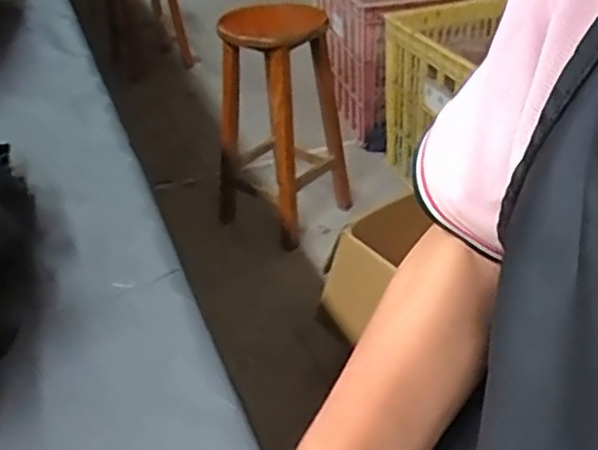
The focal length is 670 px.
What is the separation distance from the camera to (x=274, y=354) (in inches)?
63.43

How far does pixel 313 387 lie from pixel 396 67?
3.052ft

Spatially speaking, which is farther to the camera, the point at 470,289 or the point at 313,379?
the point at 313,379

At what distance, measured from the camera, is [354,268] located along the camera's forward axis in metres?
1.257

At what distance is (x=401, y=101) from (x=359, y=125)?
25.5cm

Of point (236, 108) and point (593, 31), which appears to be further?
point (236, 108)

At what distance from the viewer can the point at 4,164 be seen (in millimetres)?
583

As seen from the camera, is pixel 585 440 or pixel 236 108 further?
pixel 236 108

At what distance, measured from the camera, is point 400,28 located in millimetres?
1829

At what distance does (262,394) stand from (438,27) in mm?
1144

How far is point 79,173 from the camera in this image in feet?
2.355

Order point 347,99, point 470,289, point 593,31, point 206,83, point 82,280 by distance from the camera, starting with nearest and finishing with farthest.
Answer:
point 593,31, point 470,289, point 82,280, point 347,99, point 206,83

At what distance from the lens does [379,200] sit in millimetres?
2048

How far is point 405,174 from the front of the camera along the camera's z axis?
206.0 cm

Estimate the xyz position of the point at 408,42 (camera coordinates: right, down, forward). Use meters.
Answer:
(0.299, -0.499, 1.817)

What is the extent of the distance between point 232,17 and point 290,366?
824mm

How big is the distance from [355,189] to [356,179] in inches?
1.36

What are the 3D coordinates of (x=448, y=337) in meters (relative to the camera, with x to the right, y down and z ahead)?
(0.072, 0.054, 0.321)

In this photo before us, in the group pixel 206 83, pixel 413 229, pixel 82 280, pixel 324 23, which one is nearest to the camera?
pixel 82 280

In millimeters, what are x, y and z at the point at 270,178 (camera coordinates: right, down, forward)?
(-92, -151, 2165)

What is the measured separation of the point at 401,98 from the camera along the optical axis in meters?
1.951

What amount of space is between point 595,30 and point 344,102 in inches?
77.75

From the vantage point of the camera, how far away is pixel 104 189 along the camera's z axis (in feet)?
2.232
